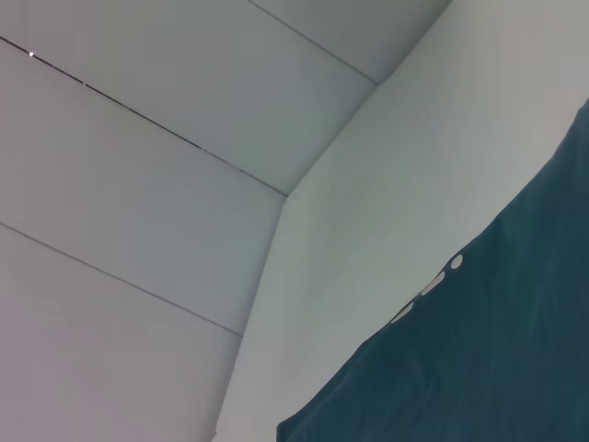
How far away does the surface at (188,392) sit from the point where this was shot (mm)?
Approx. 1007mm
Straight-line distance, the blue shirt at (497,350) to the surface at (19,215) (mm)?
Approx. 902mm
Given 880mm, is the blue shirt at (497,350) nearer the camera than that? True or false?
True
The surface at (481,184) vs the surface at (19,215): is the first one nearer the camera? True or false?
True
